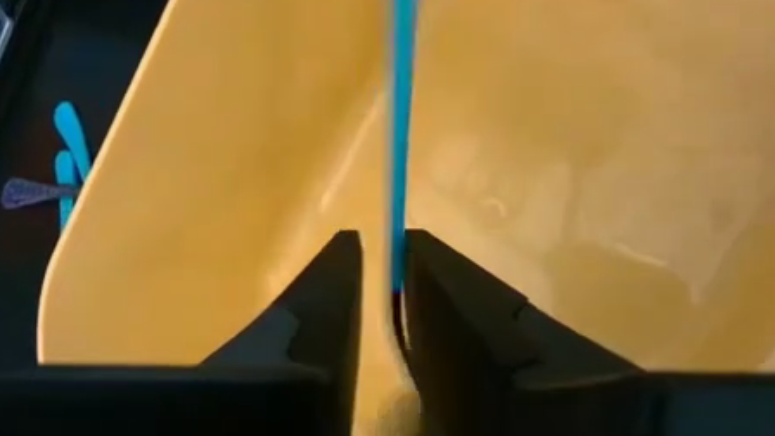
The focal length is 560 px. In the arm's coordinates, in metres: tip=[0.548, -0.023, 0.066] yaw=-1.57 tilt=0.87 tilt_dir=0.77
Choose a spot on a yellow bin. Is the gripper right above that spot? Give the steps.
Yellow bin: pixel (599, 97)
Where the gripper would land: (501, 261)
Offset right in the picture ≈ 0.029 m
Offset up in the picture ≈ 0.041 m
Picture right, in the arm's axes = (cos(yaw), sin(yaw)) = (cos(-1.57), sin(-1.57)) = (0.001, -1.000)
Picture up, in the arm's axes = (-sin(yaw), cos(yaw)) = (1.000, 0.001)
Move = offset right × picture right + offset up × picture up = 0.029 × (0.001, -1.000) + 0.041 × (1.000, 0.001) = (0.041, -0.029) m
New position = tip + move = (0.548, -0.023) + (0.041, -0.029) = (0.589, -0.052) m
Length of the move = √(0.041² + (-0.029)²) = 0.050 m
Lined up (within 0.02 m)? 0.050 ≥ 0.02, so no
